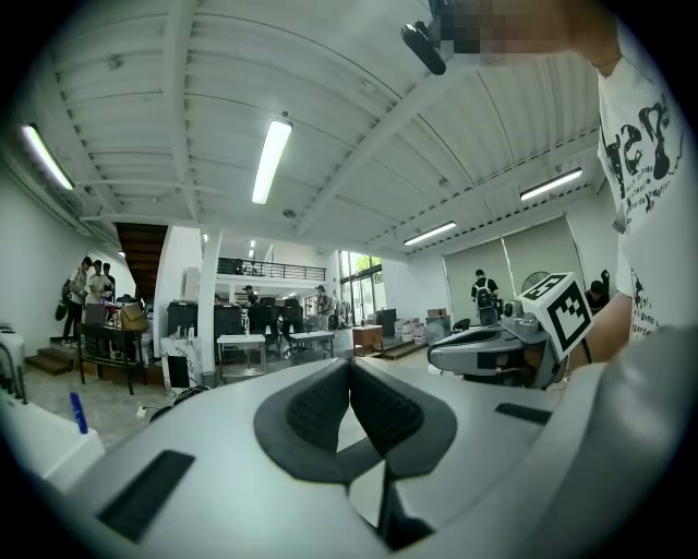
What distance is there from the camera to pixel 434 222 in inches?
138.10

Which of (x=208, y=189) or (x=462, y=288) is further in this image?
(x=462, y=288)

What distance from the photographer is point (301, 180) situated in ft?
7.197

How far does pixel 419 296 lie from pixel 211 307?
566.5 centimetres

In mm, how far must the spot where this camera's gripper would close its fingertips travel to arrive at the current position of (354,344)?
4065

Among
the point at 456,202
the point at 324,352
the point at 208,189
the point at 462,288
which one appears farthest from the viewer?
the point at 462,288

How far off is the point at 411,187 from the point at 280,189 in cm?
211.5

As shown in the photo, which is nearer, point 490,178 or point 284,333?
point 490,178

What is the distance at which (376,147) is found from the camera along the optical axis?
1531 mm

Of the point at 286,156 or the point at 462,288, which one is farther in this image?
the point at 462,288

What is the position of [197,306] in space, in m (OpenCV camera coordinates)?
(-2.655, 0.511, 2.299)

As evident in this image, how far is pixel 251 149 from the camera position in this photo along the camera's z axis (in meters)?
1.519

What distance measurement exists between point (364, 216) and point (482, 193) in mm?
2349

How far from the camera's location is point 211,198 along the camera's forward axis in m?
2.156

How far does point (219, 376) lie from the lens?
6.613 ft

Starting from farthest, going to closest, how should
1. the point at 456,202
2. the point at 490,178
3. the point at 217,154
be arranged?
the point at 456,202 > the point at 490,178 > the point at 217,154

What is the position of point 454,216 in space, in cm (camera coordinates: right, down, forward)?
(244.1, -140.3, 331.8)

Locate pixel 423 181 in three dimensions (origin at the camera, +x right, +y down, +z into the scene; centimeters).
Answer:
(120.2, -153.2, 230.0)

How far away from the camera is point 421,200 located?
109.76 inches

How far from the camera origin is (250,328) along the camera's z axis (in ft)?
9.100

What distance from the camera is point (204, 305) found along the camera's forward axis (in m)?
2.233

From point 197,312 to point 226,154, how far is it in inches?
95.33

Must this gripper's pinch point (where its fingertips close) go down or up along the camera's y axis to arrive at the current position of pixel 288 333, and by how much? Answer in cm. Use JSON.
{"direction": "down", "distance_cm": 107.5}

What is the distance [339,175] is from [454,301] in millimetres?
4708

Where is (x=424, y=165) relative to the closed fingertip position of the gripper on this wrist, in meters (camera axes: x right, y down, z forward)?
(1.076, -1.647, 1.857)

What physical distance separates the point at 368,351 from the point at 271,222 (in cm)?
368.4

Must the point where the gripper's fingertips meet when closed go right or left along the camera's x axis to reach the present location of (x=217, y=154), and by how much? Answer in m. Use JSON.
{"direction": "left", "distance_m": 1.633}
